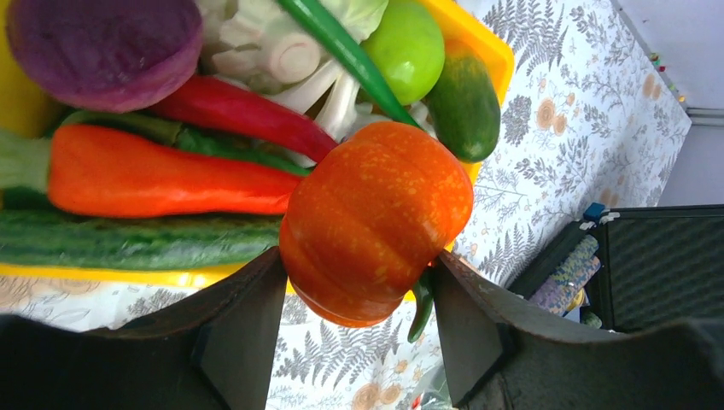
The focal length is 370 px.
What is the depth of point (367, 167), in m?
0.122
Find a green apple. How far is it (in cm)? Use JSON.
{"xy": [403, 46], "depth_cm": 24.9}
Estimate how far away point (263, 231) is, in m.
0.211
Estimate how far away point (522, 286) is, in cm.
52.4
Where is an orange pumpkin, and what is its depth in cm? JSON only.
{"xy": [381, 205], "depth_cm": 11.8}
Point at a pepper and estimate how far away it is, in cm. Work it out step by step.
Position in the image: (209, 104)
Edges: (240, 134), (252, 92)
Size in pixels = √((252 - 240)² + (134 - 92)²) = 44 px
Physical size ≈ 2.4 cm
Distance from the camera = focal length · physical size / size in pixels = 370 · 2.4 / 44 = 20.2 cm
